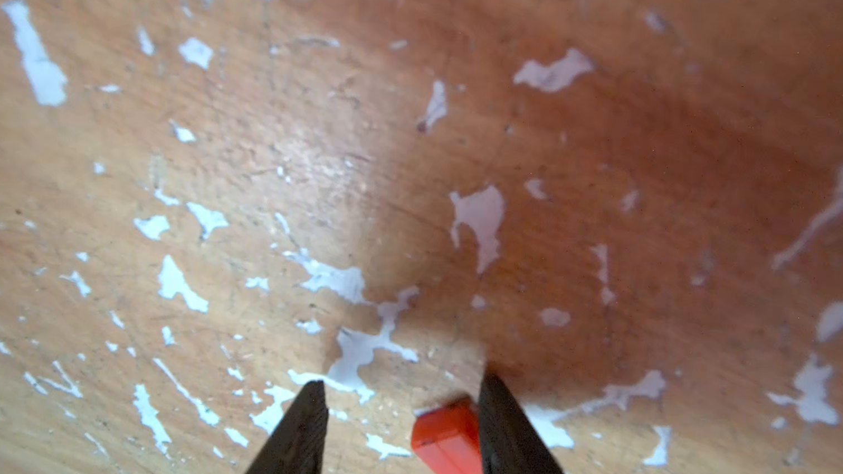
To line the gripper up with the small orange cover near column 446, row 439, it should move 0.01 metres to the right and 0.01 metres down.
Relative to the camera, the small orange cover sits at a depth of 0.10 metres.
